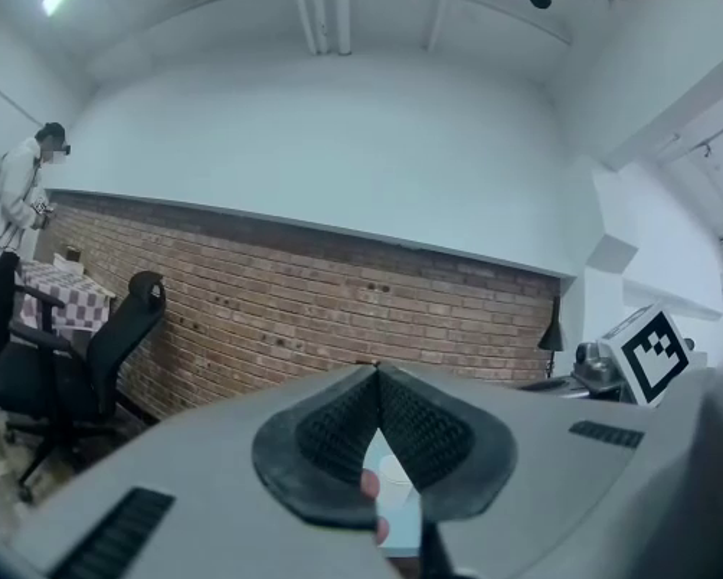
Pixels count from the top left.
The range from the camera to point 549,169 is 37.5 inches.
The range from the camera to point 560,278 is 40.7 inches.
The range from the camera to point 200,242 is 42.9 inches.
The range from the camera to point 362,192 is 37.6 inches.
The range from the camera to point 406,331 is 41.1 inches.
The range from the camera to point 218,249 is 42.7 inches.
